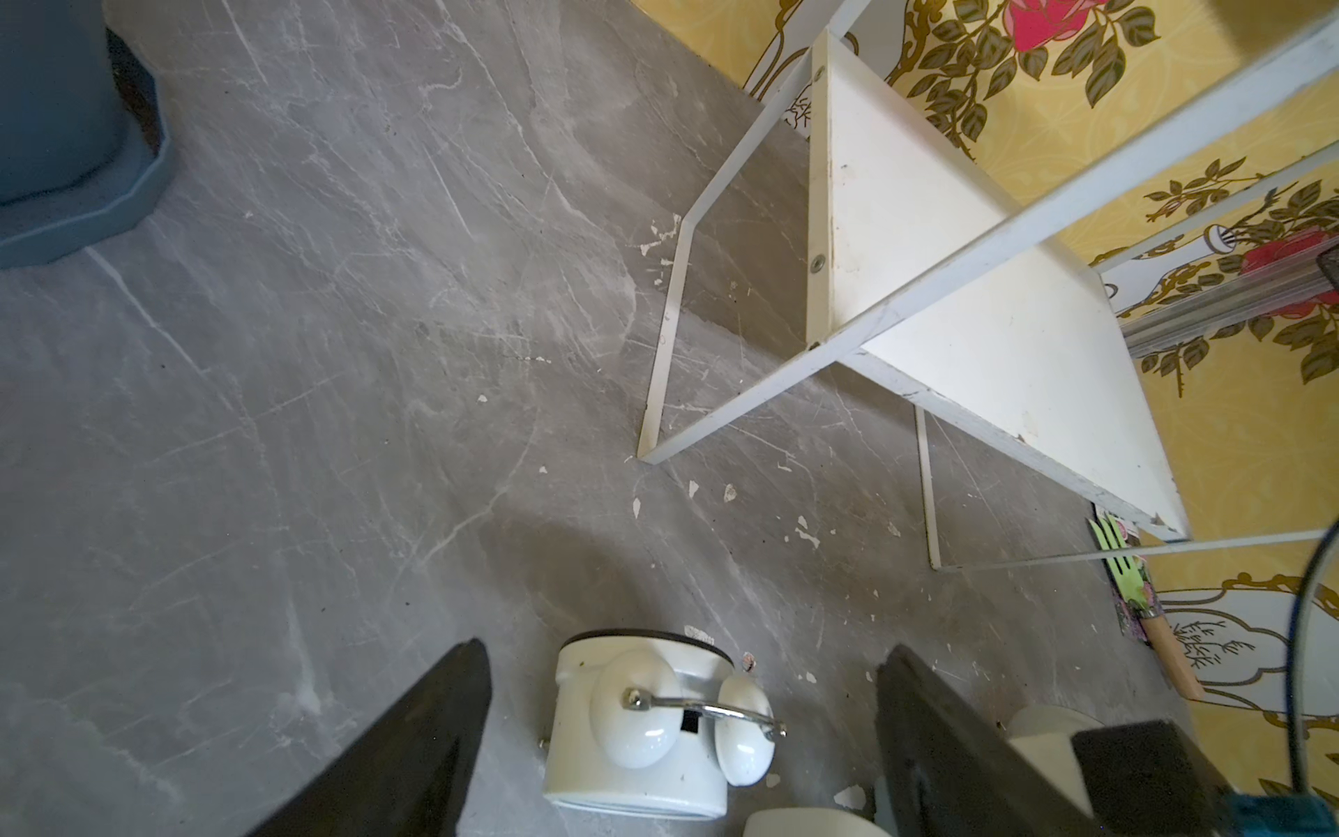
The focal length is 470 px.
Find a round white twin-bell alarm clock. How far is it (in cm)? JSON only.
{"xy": [667, 727], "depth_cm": 15.8}
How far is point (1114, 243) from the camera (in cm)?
64.7
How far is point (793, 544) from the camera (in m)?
0.33
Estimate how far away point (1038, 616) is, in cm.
45.4
